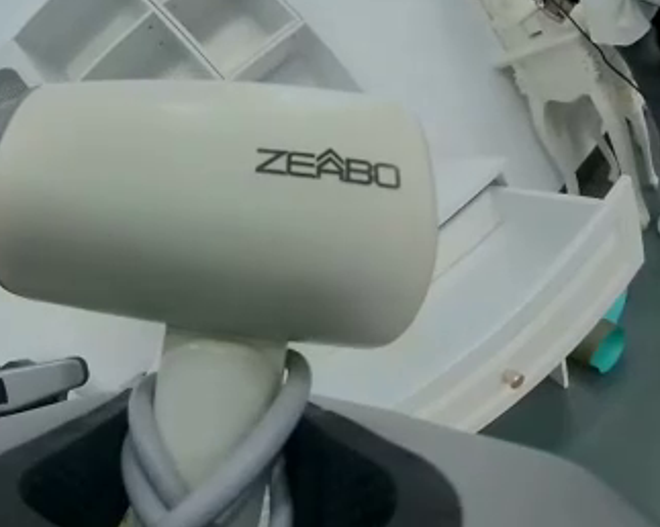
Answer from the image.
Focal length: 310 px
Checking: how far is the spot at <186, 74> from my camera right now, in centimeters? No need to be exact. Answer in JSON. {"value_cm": 87}
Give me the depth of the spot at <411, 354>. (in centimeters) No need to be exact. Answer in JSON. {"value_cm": 57}
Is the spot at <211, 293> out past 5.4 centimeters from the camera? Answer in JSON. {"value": true}
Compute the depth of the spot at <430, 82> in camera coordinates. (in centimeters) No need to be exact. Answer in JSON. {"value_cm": 113}
